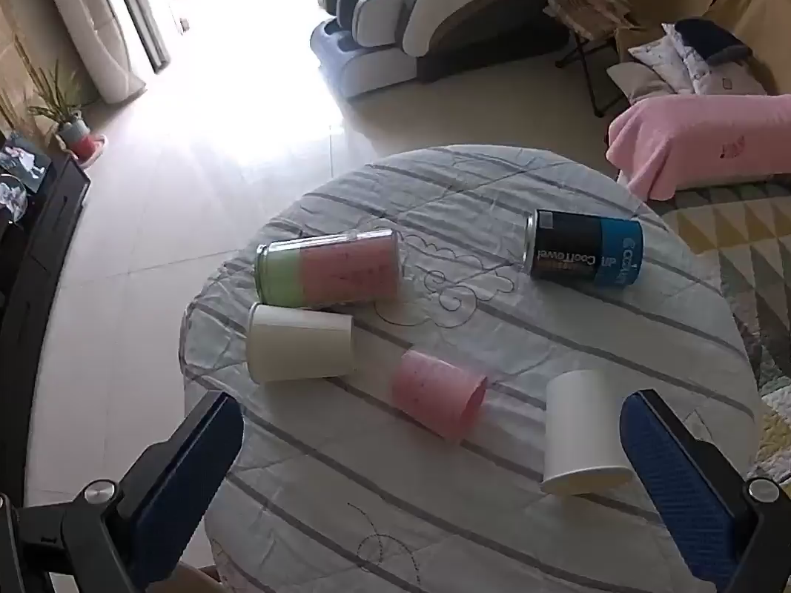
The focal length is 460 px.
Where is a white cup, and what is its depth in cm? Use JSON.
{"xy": [288, 345], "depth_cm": 35.8}
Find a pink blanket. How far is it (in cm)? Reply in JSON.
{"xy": [666, 144], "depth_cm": 82.6}
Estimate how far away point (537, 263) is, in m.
0.420
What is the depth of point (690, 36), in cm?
110.4
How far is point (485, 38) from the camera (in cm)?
178.3
